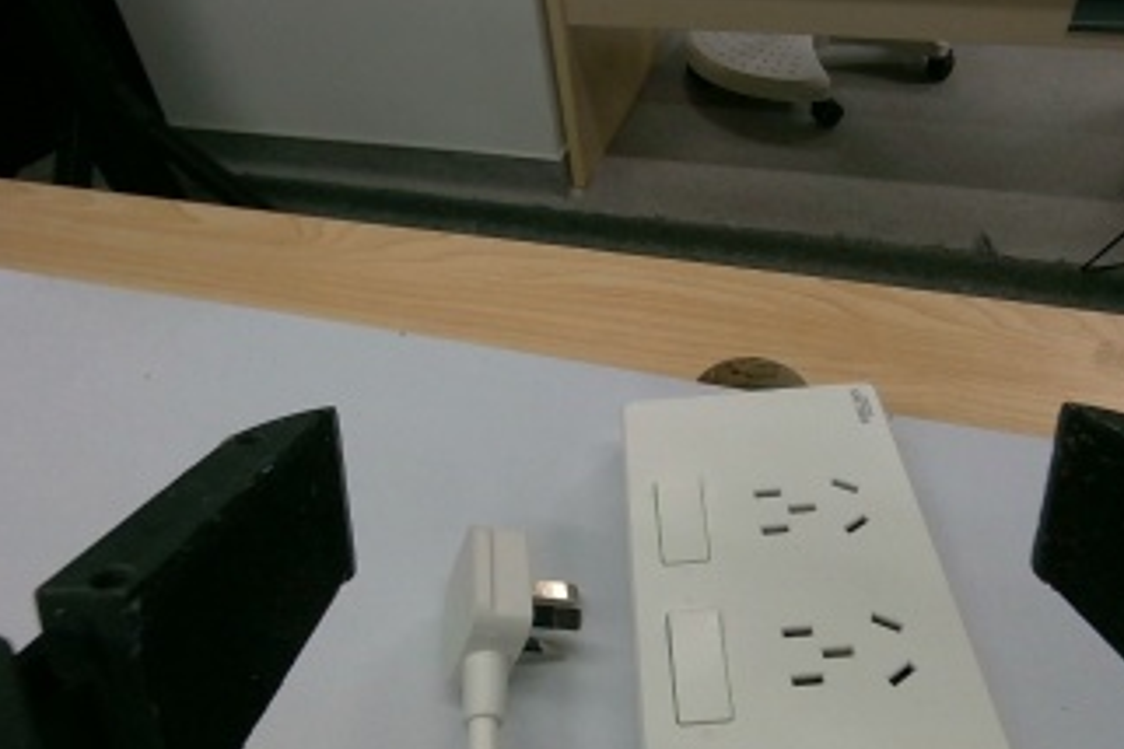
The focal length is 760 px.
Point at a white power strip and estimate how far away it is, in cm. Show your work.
Position in the image: (814, 691)
Edges: (634, 613), (949, 593)
Span in pixels = sqrt((949 - 634)**2 + (613 - 593)**2) = 316 px
Actual span ~ 8.3 cm
Distance = focal length * actual span / span in pixels = 760 * 8.3 / 316 = 20.0 cm
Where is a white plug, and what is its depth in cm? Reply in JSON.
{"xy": [498, 603], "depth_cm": 19.6}
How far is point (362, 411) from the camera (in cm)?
29.4
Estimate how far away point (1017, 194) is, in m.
1.439
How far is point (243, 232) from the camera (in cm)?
42.6
